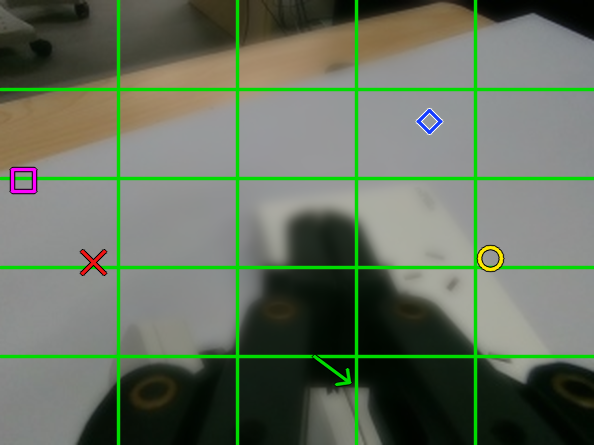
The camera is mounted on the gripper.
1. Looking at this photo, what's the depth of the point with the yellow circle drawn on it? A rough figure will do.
20 cm
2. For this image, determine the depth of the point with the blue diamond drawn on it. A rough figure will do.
28 cm
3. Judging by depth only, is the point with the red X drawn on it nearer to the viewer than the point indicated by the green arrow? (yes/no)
no
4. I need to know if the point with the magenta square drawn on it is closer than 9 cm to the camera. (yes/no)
no
